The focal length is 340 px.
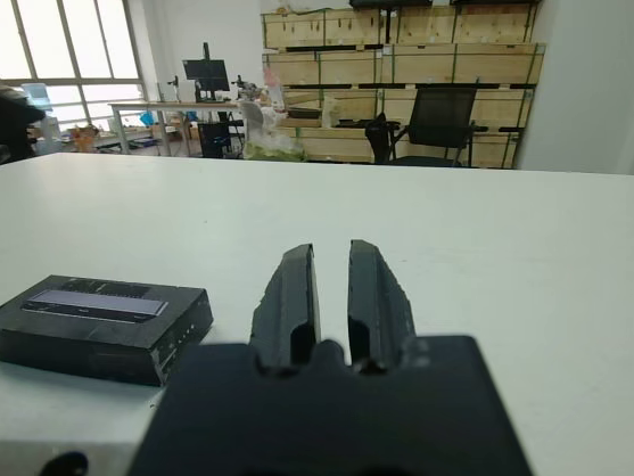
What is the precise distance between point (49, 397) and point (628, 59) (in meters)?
2.639

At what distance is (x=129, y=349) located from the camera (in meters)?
0.169

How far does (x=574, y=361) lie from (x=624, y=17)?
2494mm

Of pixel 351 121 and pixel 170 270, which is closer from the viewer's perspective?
pixel 170 270

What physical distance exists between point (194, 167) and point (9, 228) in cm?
34.4

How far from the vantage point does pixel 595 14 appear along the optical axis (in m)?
1.806

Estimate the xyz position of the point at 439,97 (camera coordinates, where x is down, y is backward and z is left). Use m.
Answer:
(-0.837, -2.049, -0.736)

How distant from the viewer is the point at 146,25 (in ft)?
13.388

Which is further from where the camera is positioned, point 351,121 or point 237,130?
point 237,130

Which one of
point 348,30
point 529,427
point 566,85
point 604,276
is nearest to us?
point 529,427

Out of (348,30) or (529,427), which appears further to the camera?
(348,30)

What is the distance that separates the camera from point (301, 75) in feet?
8.803

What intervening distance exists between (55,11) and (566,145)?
15.692 feet

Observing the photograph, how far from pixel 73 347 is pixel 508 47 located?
2637 mm

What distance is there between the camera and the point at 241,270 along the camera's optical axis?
0.289 m

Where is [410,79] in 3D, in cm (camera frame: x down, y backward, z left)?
(-107.6, -235.2, -63.7)

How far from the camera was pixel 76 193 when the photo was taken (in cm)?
53.7

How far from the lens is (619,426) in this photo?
13.6cm

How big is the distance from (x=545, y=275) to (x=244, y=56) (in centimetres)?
397.5

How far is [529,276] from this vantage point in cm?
26.1

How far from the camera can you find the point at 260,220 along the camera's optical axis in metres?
0.401

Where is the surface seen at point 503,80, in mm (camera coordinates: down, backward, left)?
(-1004, -2163, -1190)

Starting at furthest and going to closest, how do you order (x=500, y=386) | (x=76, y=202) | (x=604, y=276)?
(x=76, y=202) → (x=604, y=276) → (x=500, y=386)
